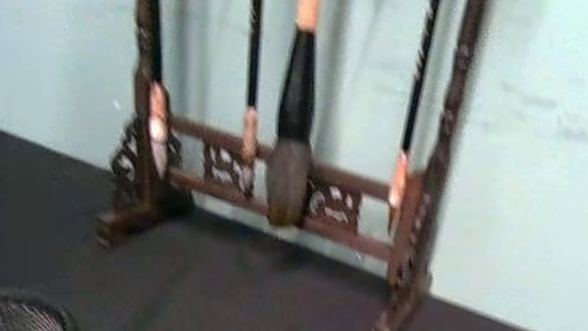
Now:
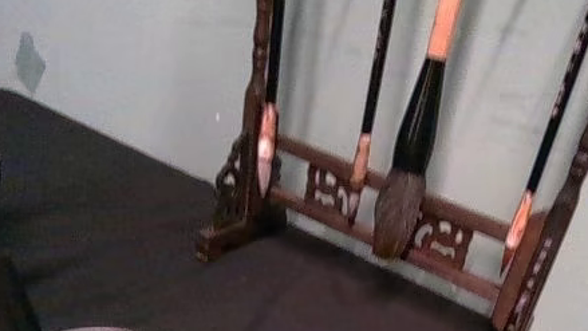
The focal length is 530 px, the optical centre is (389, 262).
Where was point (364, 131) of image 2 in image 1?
[250, 106]
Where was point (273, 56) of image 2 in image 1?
[155, 35]
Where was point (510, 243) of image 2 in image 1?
[392, 201]
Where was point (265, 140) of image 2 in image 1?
[157, 120]
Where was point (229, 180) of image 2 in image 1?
[125, 163]
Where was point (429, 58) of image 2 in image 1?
[300, 29]
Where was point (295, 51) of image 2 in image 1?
[185, 33]
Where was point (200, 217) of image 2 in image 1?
[104, 205]
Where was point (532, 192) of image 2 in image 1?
[406, 151]
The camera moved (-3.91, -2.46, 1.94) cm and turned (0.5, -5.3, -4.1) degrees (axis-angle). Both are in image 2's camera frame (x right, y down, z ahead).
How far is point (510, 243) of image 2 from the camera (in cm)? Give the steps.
Same point in image 1: (392, 201)
Lens distortion: small
Without the rotation = (392, 201) rotated by (-0.5, 5.3, 4.1) degrees = (445, 208)
Shift in x = 445 - 510 = -65 px
Pixels from centre = 445 - 389 = 56 px
Depth = (focal length · move right - pixels from centre · move ahead) / shift = (530 · (-3.91) - 56 · 1.94) / (-65) = (-2072.3 - 108.64) / (-65) = -2180.94 / (-65) = 33.6 cm
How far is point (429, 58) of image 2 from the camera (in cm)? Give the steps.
Same point in image 1: (300, 29)
Lens distortion: small
Without the rotation = (300, 29) rotated by (-0.5, 5.3, 4.1) degrees = (366, 33)
Shift in x = 366 - 429 = -63 px
Pixels from centre = 366 - 389 = -23 px
Depth = (focal length · move right - pixels from centre · move ahead) / shift = (530 · (-3.91) - (-23) · 1.94) / (-63) = (-2072.3 - (-44.62)) / (-63) = -2027.68 / (-63) = 32.2 cm
